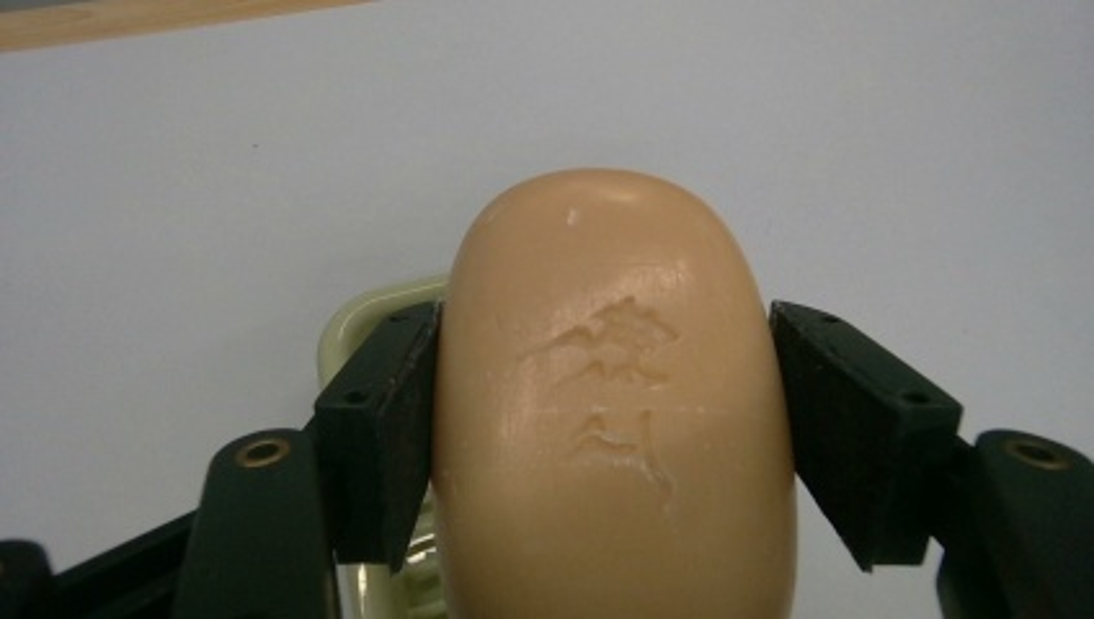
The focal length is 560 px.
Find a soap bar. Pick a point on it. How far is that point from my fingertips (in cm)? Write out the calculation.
Where the fingertips would meet: at (594, 347), depth ≈ 11.4 cm
Soap bar: at (612, 465), depth ≈ 7.4 cm
Ahead = object depth - fingertip depth = 7.4 - 11.4 = -4.0 cm
Right of the fingertips ≈ -0.1 cm
Down from the fingertips ≈ 1.3 cm
Straight-line distance = √(ahead² + right² + down²) = √((-4.0)² + (-0.1)² + 1.3²) = 4.2 cm
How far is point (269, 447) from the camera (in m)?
0.07
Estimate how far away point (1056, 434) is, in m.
0.19
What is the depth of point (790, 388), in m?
0.09
